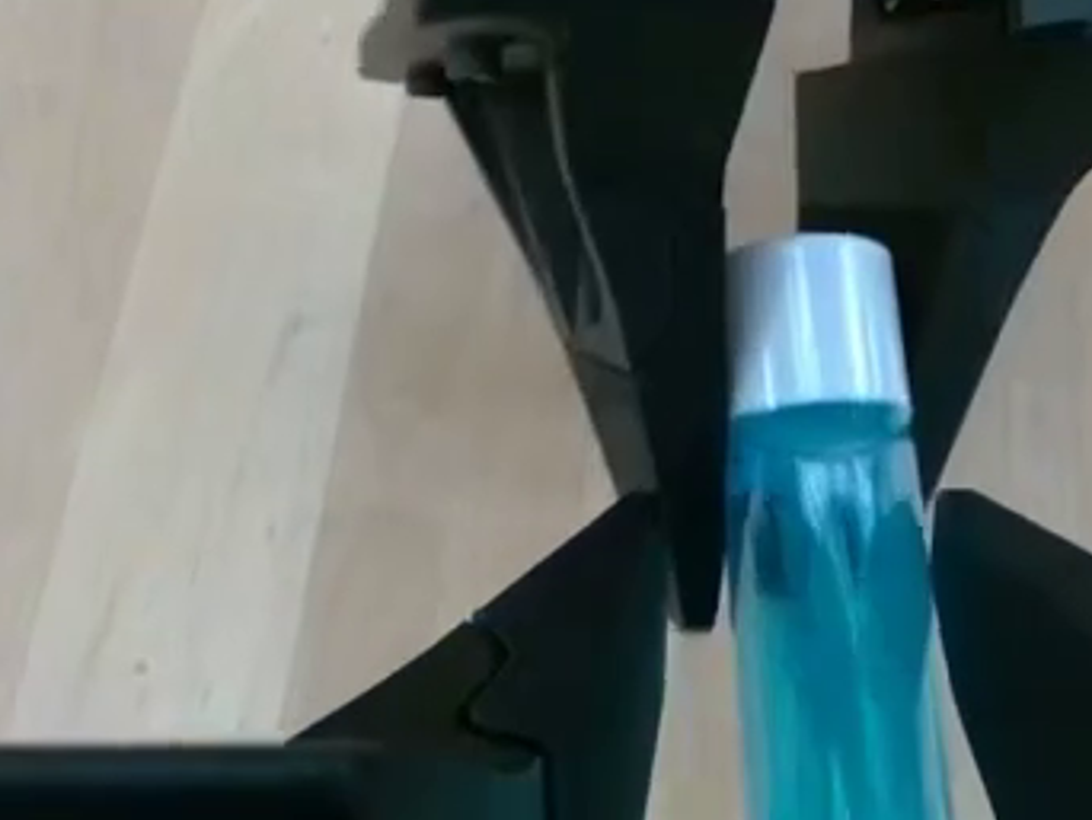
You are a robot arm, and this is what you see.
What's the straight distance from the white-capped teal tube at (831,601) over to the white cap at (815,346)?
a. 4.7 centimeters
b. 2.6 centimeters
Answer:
b
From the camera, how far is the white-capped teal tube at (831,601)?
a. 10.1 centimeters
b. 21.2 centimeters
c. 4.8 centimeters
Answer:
a
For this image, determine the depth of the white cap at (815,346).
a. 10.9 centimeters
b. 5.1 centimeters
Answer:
a
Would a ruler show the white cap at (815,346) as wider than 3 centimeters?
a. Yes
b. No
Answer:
b
